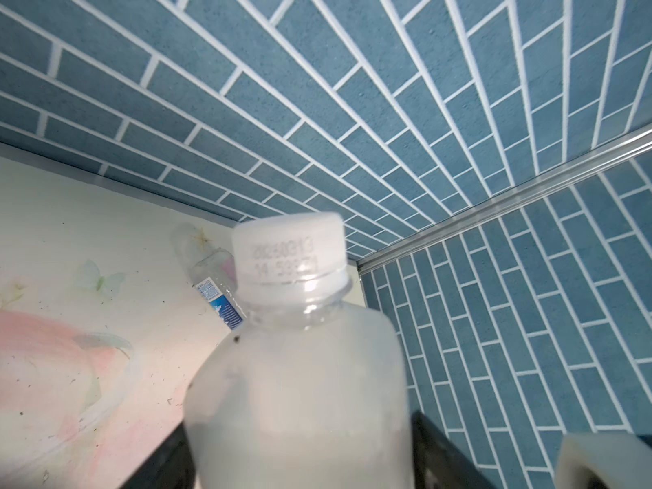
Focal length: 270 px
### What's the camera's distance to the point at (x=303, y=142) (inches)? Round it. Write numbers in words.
fifteen inches

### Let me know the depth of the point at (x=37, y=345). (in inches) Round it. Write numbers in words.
nine inches

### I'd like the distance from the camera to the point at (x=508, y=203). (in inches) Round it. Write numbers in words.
twenty-five inches

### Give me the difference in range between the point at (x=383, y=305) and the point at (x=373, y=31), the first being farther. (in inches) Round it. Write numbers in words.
twenty inches

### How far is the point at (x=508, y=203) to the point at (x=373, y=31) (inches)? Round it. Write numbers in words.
twenty inches

